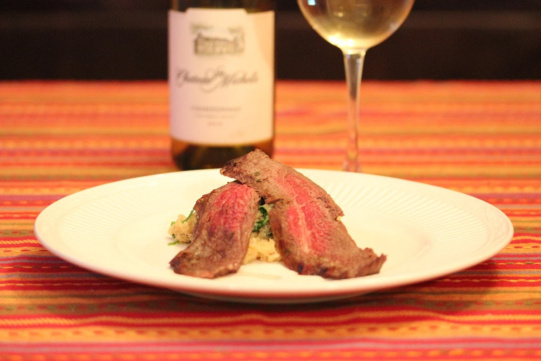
- I need the width of the medium-rare steak slice near (303, 219).
[A] 2 centimetres [B] 4 centimetres
- [B] 4 centimetres
- I'm curious how wide the white bottle label near (222, 76) is.
[A] 10 centimetres [B] 26 centimetres [C] 42 centimetres [D] 16 centimetres
- [A] 10 centimetres
- What's the span of the glass stem near (352, 106) along its longest direction?
[A] 9 centimetres [B] 4 centimetres
- [A] 9 centimetres
